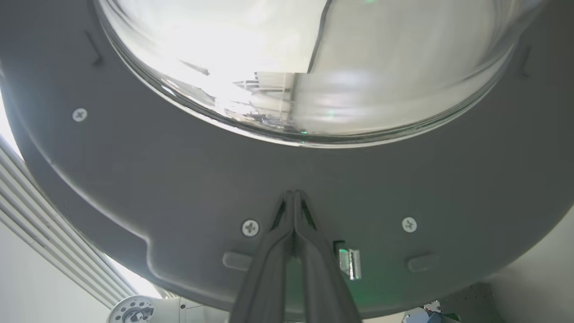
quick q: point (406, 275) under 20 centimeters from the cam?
Yes

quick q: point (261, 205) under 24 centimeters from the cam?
Yes

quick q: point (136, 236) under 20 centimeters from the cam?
Yes

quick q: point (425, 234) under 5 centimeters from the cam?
No

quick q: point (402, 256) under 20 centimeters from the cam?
Yes

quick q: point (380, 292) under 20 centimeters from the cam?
Yes

